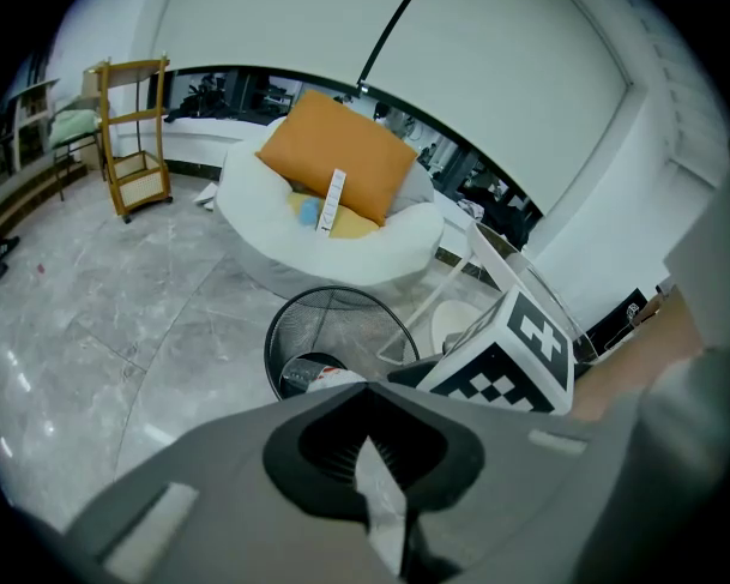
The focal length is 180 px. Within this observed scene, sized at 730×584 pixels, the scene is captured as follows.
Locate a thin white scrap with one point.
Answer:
(378, 488)

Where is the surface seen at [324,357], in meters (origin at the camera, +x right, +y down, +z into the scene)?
(-0.108, 0.176, 0.460)

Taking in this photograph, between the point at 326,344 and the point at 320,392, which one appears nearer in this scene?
the point at 320,392

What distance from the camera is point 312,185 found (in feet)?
1.83

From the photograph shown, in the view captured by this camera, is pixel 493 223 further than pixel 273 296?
Yes

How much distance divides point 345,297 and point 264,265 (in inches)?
10.55

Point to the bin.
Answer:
(294, 333)

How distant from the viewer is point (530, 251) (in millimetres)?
1234

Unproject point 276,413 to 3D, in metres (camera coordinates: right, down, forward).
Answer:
(-0.039, 0.053, 0.066)

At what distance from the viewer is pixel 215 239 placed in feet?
1.89

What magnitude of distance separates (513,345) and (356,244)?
548 millimetres

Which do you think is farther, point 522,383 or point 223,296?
point 223,296

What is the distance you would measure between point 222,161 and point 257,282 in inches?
36.72

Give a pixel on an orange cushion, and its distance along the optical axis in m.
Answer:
[337, 164], 0.532 m

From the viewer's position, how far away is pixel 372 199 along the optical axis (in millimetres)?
611

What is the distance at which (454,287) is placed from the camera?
112.7 centimetres

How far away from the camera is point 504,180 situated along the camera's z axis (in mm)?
1171

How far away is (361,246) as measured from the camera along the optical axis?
0.58 metres

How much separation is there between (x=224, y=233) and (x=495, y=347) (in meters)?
0.63

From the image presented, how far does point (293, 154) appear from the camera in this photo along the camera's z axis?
489 mm
